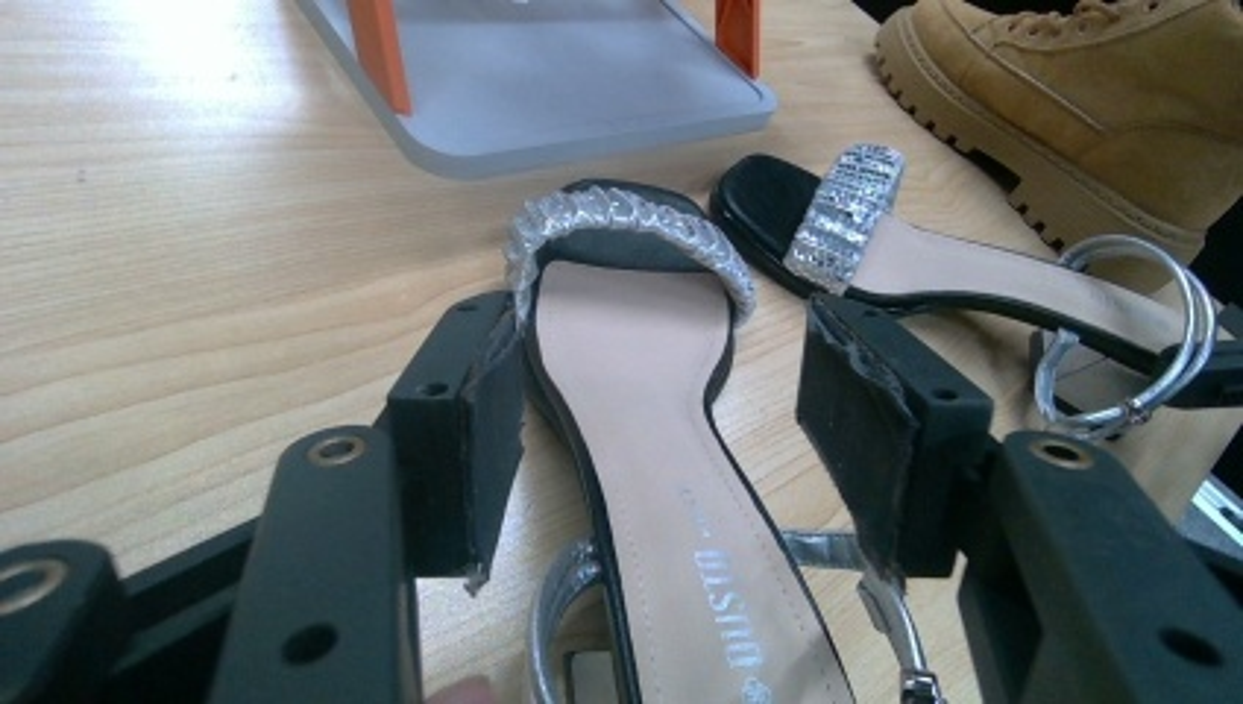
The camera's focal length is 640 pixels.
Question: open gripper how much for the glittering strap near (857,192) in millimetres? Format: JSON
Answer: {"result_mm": 29}

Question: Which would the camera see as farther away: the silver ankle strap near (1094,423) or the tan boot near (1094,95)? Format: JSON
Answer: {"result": "tan boot"}

